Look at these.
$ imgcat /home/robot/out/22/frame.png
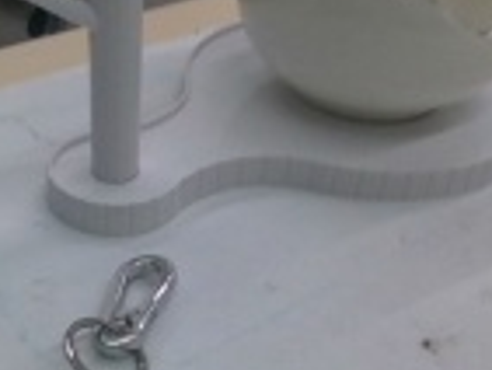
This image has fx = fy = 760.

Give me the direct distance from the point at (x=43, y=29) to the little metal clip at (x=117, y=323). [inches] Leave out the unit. 40.3
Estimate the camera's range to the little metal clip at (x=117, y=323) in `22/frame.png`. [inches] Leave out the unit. 10.4
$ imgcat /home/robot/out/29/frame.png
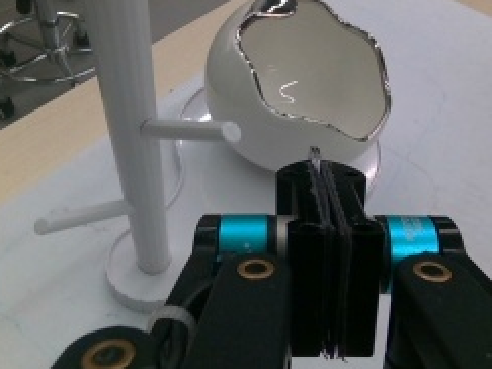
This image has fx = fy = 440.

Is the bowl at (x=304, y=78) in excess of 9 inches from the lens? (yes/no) Yes.
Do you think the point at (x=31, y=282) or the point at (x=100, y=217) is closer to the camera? point at (x=100, y=217)
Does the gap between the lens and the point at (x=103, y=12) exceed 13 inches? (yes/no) No.
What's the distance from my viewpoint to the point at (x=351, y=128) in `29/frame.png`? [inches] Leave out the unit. 13.1
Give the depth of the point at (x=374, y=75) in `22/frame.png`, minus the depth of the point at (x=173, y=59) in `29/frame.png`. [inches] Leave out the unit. -4.4
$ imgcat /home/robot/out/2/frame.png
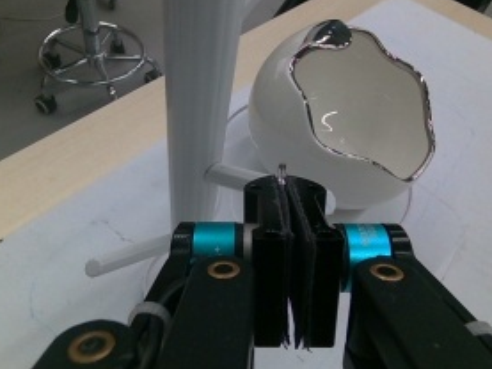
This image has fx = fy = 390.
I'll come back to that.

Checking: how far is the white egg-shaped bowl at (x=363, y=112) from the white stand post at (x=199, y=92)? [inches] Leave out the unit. 9.0
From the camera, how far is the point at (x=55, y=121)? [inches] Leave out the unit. 45.9
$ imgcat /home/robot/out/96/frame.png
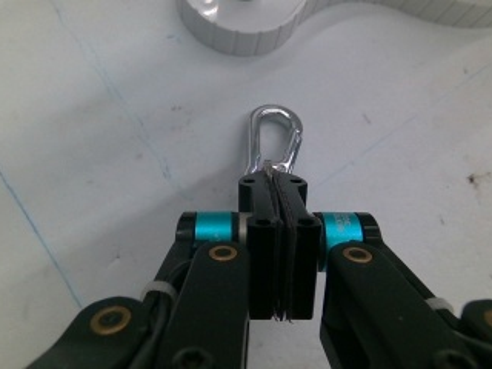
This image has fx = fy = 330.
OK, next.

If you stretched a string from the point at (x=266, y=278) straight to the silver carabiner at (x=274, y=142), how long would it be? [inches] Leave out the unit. 3.1
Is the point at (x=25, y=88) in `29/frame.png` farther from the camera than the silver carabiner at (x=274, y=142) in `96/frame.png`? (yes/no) Yes.
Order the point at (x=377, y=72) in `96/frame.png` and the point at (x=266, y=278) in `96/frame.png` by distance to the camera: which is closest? point at (x=266, y=278) in `96/frame.png`
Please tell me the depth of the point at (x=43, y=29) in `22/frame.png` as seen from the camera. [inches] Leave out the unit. 47.3
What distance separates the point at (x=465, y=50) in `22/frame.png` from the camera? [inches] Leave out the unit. 13.0
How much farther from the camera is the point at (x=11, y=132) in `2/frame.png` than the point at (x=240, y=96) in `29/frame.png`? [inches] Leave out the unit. 33.6
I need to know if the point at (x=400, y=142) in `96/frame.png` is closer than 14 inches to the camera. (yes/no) Yes.
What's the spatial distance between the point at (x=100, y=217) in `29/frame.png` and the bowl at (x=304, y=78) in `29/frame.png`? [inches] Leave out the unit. 8.3
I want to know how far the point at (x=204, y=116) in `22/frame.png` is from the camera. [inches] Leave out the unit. 14.3
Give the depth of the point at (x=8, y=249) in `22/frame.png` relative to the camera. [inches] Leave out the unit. 11.3
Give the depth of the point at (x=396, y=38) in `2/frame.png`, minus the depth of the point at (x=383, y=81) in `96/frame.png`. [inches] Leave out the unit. 13.0
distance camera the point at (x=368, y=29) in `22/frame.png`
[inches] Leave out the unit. 12.7
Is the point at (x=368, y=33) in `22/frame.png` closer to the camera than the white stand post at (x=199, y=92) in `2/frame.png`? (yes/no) No.
